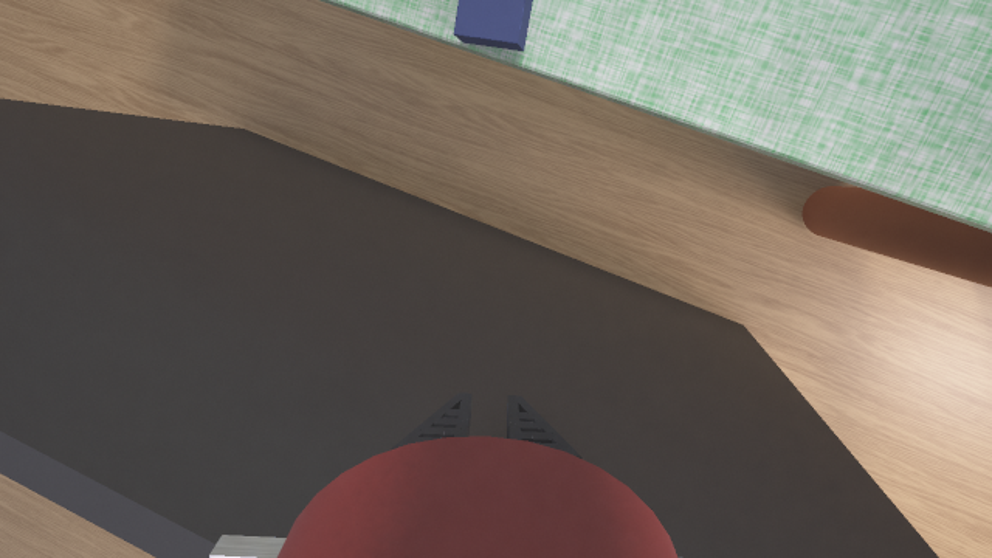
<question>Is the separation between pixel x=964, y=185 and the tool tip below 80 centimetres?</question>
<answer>yes</answer>
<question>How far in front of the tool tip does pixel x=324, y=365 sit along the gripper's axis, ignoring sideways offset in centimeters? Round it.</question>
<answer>16</answer>
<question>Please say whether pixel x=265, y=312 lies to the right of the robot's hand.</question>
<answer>no</answer>
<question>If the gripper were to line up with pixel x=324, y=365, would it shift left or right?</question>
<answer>left</answer>
